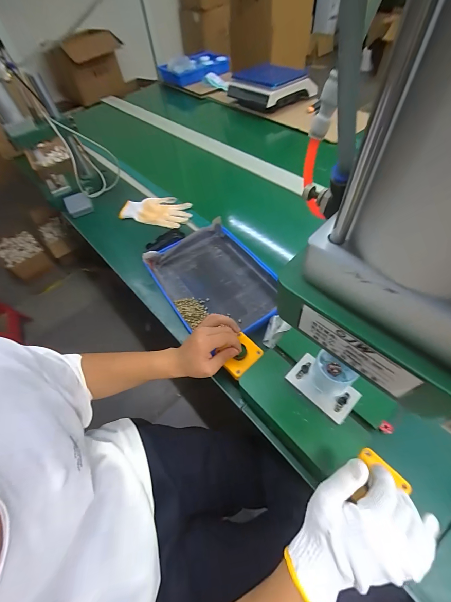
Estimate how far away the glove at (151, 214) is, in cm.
80.3
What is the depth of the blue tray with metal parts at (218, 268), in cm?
60.7
